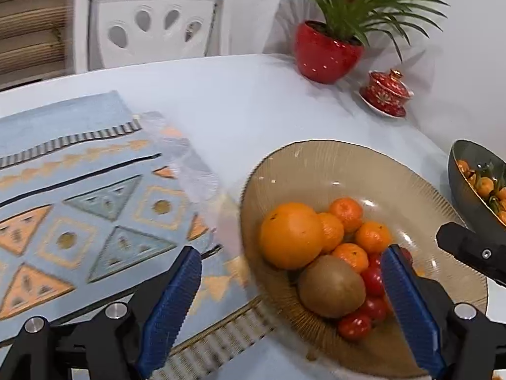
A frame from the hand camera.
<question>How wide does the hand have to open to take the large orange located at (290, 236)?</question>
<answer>5 centimeters</answer>
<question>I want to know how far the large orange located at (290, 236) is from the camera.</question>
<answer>25 centimeters</answer>
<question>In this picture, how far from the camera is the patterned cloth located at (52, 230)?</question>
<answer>21 centimeters</answer>
